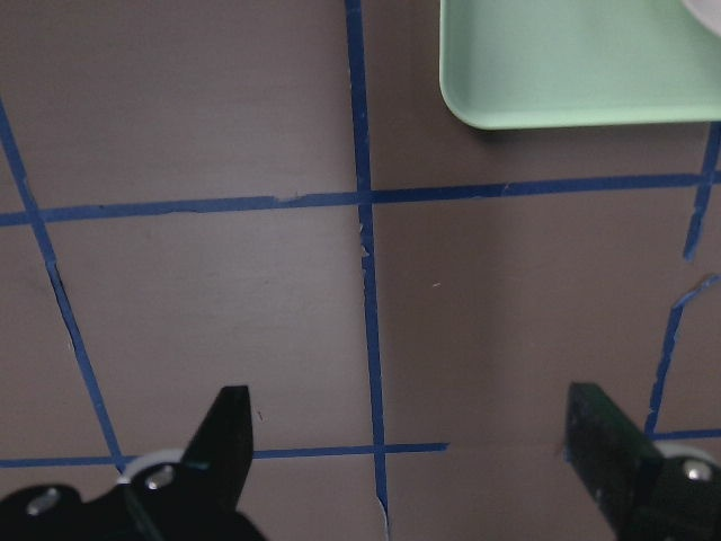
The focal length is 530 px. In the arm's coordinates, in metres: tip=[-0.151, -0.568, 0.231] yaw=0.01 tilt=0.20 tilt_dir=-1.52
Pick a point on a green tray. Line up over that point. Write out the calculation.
Green tray: at (524, 62)
Where the gripper would land: (388, 192)
Gap right in the image ≈ 0.088 m
Gap up in the image ≈ 0.084 m
Image right, in the arm's axes = (cos(yaw), sin(yaw)) = (cos(0.01), sin(0.01)) = (1.000, 0.010)
Image up, in the arm's axes = (-sin(yaw), cos(yaw)) = (-0.010, 1.000)
Move = gap right * image right + gap up * image up = 0.088 * (1.000, 0.010) + 0.084 * (-0.010, 1.000) = (0.087, 0.085) m
Goal = tip + move = (-0.151, -0.568) + (0.087, 0.085) = (-0.064, -0.483) m
Distance to move = sqrt(0.087^2 + 0.085^2) = 0.122 m
Lined up to begin with (within 0.02 m)? 0.122 >= 0.02, so no
